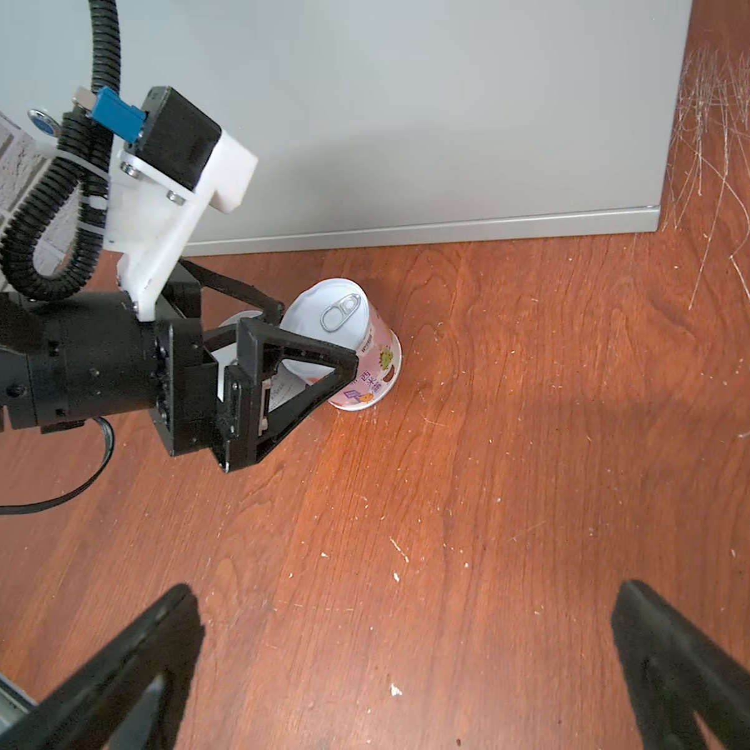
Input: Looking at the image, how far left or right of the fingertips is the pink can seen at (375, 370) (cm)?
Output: Left 1.8 cm.
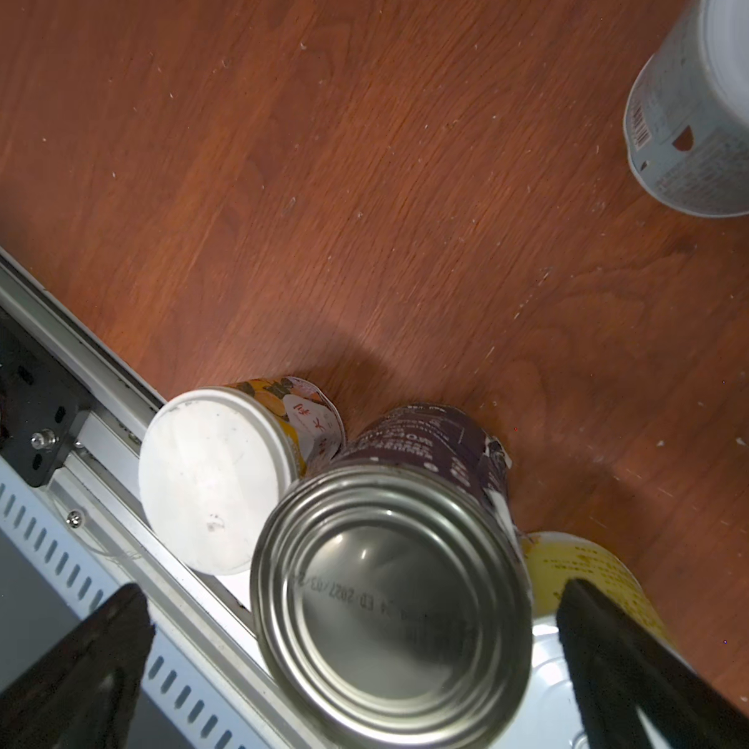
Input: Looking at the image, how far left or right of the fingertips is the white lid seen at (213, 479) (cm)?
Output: Left 5.0 cm.
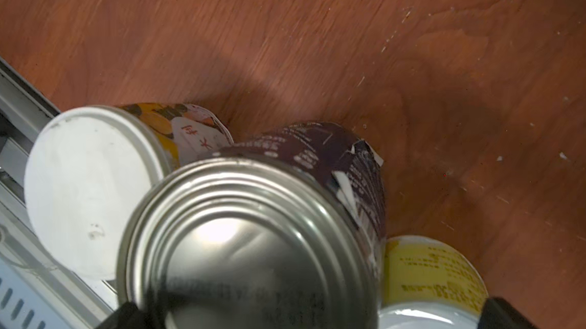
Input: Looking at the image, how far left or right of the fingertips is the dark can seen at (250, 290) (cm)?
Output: Left 1.4 cm.
